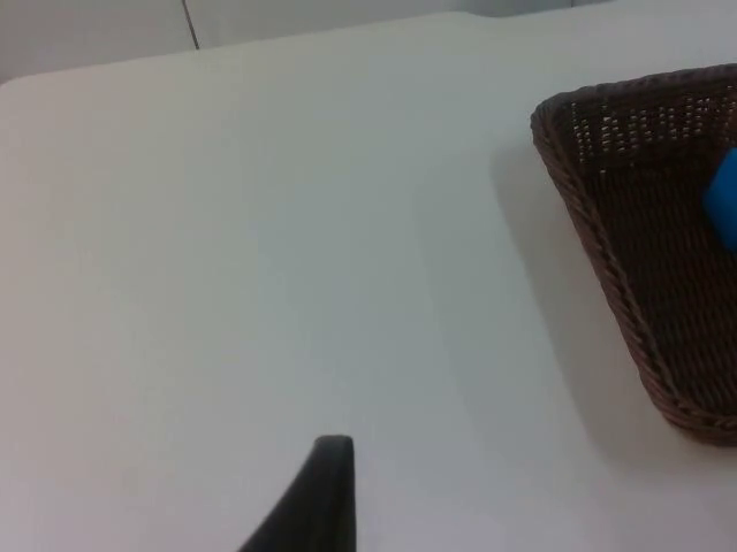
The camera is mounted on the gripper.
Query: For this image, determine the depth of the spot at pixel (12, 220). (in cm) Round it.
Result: about 51 centimetres
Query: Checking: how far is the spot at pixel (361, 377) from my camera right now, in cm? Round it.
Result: about 39 centimetres
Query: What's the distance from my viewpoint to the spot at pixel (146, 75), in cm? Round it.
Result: about 64 centimetres
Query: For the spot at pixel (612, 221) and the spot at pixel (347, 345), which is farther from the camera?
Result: the spot at pixel (612, 221)
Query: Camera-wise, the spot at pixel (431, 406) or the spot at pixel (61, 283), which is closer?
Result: the spot at pixel (431, 406)
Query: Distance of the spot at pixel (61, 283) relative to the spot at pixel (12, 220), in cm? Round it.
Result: about 9 centimetres
